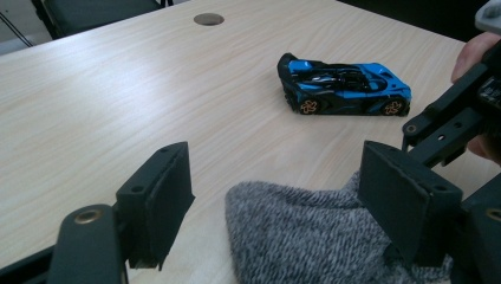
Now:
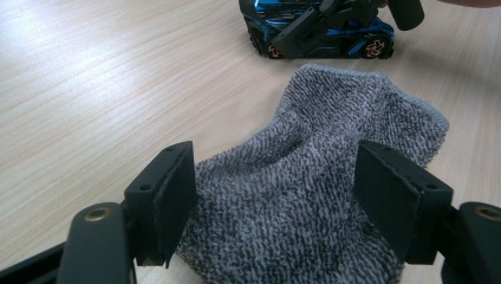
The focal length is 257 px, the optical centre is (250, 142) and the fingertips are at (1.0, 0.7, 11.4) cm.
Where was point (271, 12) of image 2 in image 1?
[303, 76]
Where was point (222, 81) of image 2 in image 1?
[262, 134]
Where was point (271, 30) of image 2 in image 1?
[303, 94]
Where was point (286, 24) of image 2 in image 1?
[316, 88]
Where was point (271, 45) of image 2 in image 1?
[303, 104]
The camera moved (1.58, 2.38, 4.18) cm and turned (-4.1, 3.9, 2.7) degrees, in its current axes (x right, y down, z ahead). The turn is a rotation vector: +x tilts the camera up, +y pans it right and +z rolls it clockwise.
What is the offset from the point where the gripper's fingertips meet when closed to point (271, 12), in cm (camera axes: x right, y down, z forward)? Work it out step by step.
Match in image 1: (303, 76)
Lens distortion: small
Corrected for the turn = (303, 76) rotated by (4.1, -3.9, -2.7) degrees = (282, 55)
Parallax in y = 55 − 12 = 43 px
Pixels from centre = 55 − 142 = -87 px
Depth = (focal length × move down − pixels from centre × move ahead) ÷ parallax = (257 × 2.38 − (-87) × 4.18) ÷ 43 = (611.66 − (-363.66)) ÷ 43 = 975.32 ÷ 43 = 22.7 cm
Right of the camera = (x − centre x) × depth ÷ focal length = (271 − 250) × 22.7 ÷ 257 = 1.9 cm
Down from the camera = (y − centre y) × depth ÷ focal length = (12 − 142) × 22.7 ÷ 257 = -11.5 cm
From the fingertips = (right, down, depth) − fingertips = (1.9, -11.5, 22.7) − (1.0, 0.7, 11.4) = (0.9, -12.2, 11.3) cm
Between the fingers? no
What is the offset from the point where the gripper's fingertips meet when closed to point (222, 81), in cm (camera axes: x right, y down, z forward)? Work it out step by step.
Match in image 1: (262, 134)
Lens distortion: small
Corrected for the turn = (262, 134) rotated by (4.1, -3.9, -2.7) degrees = (244, 115)
Parallax in y = 115 − 81 = 34 px
Pixels from centre = 115 − 142 = -27 px
Depth = (focal length × move down − pixels from centre × move ahead) ÷ parallax = (257 × 2.38 − (-27) × 4.18) ÷ 34 = (611.66 − (-112.86)) ÷ 34 = 724.52 ÷ 34 = 21.3 cm
Right of the camera = (x − centre x) × depth ÷ focal length = (222 − 250) × 21.3 ÷ 257 = -2.3 cm
Down from the camera = (y − centre y) × depth ÷ focal length = (81 − 142) × 21.3 ÷ 257 = -5.1 cm
From the fingertips = (right, down, depth) − fingertips = (-2.3, -5.1, 21.3) − (1.0, 0.7, 11.4) = (-3.3, -5.8, 9.9) cm
Between the fingers? no
